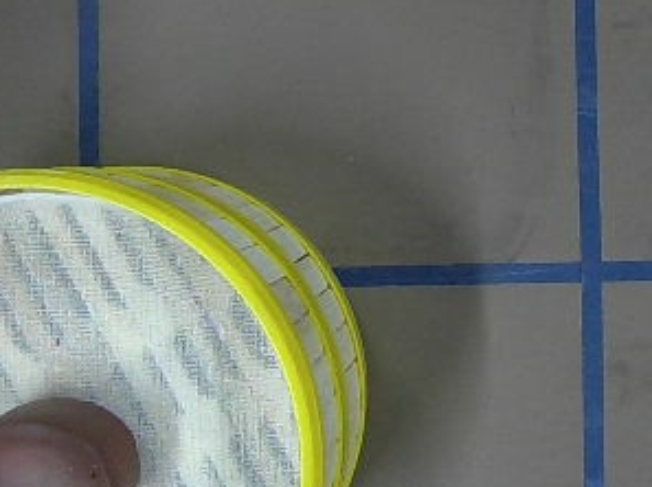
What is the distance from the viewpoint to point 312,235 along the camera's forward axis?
503 mm

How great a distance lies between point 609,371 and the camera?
0.483 m

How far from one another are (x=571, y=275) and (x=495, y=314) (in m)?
0.042

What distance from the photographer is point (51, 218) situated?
0.429 m

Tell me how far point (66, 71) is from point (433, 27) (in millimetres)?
181

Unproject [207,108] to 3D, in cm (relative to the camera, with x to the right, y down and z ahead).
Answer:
(-5.7, -6.6, 50.7)

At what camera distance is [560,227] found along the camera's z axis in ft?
1.579

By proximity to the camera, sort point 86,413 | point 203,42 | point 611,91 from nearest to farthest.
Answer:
point 86,413 → point 611,91 → point 203,42

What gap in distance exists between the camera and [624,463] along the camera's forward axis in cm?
48.6

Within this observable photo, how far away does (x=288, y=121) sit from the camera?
1.642 ft

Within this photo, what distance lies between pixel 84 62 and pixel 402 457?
24.8 centimetres

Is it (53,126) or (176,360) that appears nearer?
(176,360)

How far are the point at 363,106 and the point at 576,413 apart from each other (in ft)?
0.596

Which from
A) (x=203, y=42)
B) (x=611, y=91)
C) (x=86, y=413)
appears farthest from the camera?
(x=203, y=42)

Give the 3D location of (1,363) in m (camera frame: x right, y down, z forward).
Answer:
(-0.130, 0.047, 0.442)

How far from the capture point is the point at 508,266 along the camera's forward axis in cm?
48.7

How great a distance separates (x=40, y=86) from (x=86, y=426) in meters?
0.186

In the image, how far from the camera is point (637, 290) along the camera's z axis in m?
0.477

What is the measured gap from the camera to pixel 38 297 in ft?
1.435

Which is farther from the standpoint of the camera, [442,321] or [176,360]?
[442,321]

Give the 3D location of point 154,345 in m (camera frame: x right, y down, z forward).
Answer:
(-0.068, 0.041, 0.432)

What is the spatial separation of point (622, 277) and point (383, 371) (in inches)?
4.92

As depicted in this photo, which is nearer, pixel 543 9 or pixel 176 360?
pixel 176 360
